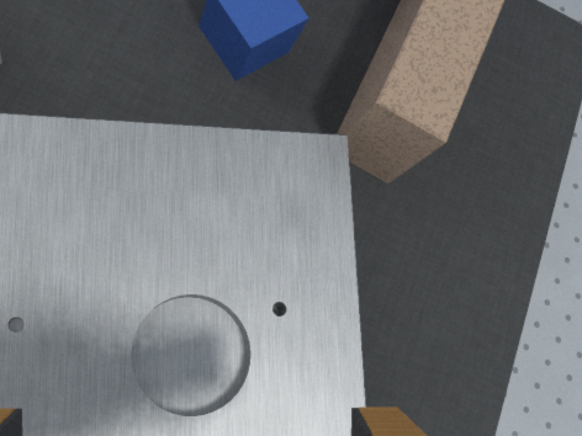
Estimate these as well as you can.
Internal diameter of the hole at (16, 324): 0.2 in
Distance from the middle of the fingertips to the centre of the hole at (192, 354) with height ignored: 1.1 in
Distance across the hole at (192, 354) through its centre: 1.6 in
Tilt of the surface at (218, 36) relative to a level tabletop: 90°
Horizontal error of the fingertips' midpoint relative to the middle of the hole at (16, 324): 2.2 in
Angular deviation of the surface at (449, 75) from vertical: 90°
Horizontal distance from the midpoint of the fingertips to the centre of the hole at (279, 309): 2.3 in
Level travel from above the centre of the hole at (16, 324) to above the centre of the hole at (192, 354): 2.3 in
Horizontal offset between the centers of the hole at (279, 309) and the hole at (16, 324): 3.4 in
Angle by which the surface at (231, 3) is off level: 1°
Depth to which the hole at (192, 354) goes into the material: 0.3 in
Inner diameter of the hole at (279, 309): 0.2 in
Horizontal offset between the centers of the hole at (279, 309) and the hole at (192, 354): 1.4 in
